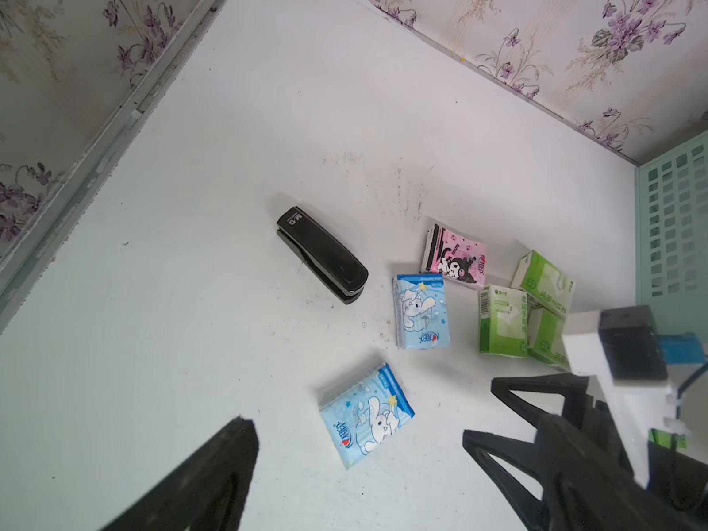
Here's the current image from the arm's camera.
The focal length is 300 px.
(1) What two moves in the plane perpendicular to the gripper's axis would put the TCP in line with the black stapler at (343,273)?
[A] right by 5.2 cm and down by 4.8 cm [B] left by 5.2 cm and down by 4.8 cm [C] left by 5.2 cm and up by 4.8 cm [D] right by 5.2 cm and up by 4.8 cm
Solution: [B] left by 5.2 cm and down by 4.8 cm
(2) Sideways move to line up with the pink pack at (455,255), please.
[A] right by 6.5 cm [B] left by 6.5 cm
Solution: [A] right by 6.5 cm
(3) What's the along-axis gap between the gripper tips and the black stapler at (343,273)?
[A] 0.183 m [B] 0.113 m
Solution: [A] 0.183 m
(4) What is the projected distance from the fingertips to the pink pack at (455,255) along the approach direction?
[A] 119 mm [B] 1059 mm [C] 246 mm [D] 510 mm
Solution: [C] 246 mm
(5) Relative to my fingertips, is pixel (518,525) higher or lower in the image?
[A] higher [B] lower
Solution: [B] lower
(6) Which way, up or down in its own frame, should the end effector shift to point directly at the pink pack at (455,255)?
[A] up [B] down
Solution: [B] down
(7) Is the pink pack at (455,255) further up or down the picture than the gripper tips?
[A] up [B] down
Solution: [A] up
